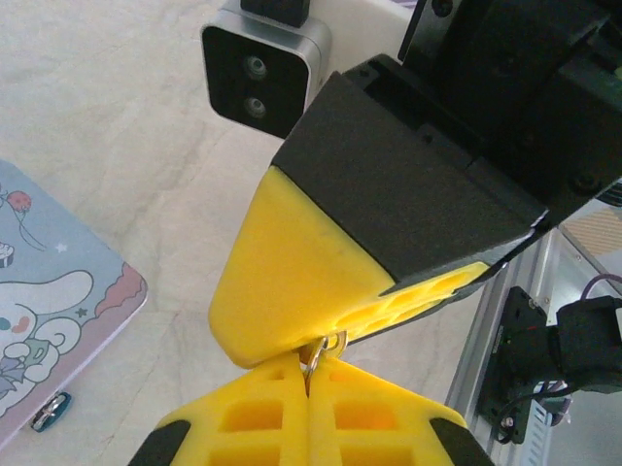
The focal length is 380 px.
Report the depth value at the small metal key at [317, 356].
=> about 86 millimetres
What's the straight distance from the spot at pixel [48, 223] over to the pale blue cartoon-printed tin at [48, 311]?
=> about 54 millimetres
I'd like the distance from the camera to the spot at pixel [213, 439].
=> about 59 millimetres
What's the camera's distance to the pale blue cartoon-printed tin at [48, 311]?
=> about 215 millimetres
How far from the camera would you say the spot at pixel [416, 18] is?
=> about 102 millimetres
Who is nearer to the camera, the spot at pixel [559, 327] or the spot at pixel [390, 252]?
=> the spot at pixel [390, 252]
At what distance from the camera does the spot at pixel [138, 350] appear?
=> about 296 millimetres
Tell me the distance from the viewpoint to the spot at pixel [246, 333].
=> about 82 millimetres
